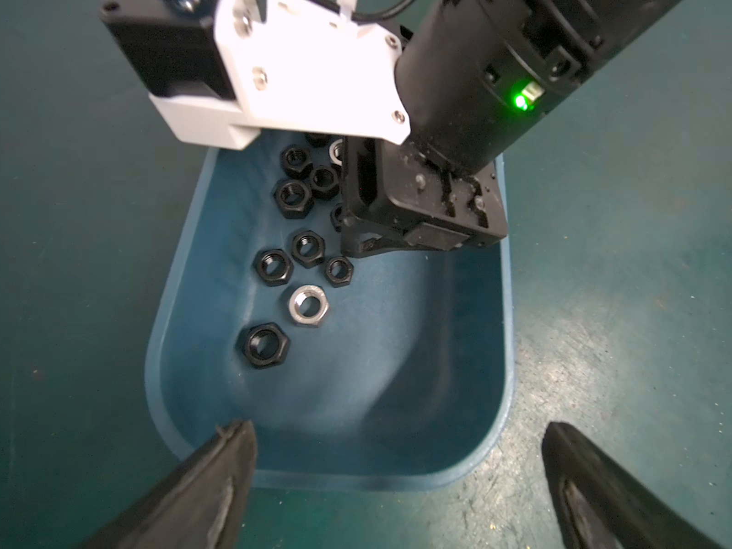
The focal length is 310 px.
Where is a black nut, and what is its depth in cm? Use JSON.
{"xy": [308, 244], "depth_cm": 21.3}
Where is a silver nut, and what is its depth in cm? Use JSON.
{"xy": [304, 292], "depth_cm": 19.7}
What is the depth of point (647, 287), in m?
0.251
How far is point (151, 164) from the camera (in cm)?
21.6
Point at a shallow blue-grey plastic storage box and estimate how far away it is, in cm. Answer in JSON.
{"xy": [381, 408], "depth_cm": 18.9}
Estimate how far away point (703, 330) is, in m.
0.247
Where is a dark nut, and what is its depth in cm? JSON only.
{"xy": [274, 266], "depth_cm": 20.6}
